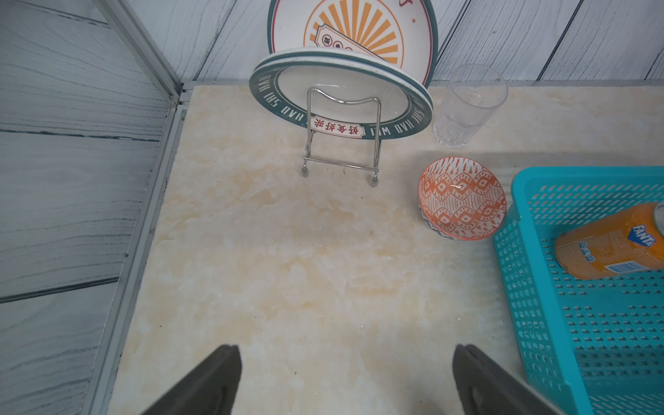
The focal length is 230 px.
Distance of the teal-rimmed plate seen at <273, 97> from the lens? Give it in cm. Approximately 27.5 centimeters.
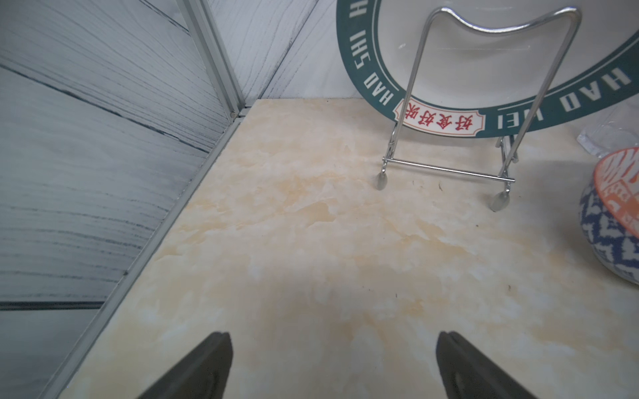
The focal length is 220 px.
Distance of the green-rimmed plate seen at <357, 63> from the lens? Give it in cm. Approximately 18.0 centimeters.
